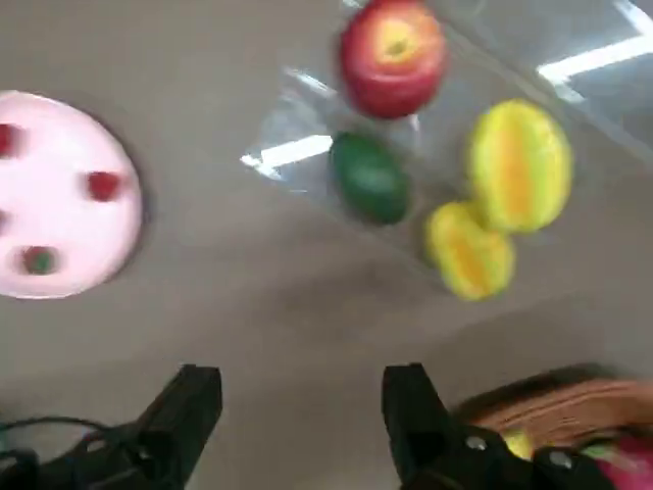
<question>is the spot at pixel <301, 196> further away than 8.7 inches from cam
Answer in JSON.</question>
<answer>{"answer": true}</answer>
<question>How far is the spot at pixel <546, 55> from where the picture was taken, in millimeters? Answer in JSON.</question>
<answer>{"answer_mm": 426}</answer>
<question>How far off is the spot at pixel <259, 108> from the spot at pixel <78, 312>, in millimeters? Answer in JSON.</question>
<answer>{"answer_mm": 296}</answer>
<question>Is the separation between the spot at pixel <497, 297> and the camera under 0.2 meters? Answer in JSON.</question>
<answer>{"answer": false}</answer>
